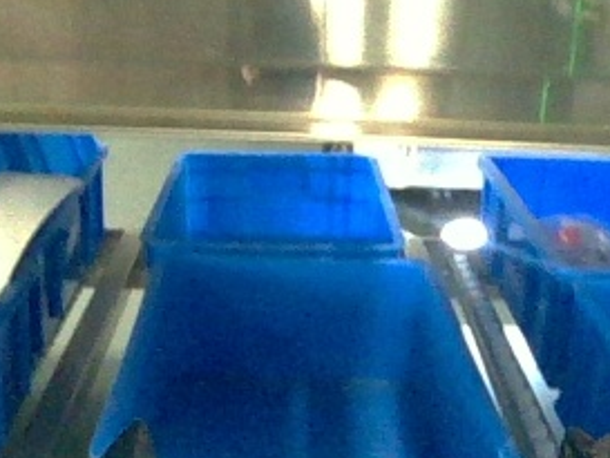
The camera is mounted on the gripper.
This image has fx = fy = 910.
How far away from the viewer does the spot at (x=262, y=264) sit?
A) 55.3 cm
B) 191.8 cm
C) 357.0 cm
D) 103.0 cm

D)

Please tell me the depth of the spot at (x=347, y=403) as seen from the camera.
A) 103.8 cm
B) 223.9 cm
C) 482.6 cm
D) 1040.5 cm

A)

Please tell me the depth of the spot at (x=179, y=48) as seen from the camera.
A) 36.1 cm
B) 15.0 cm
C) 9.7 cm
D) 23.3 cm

A)

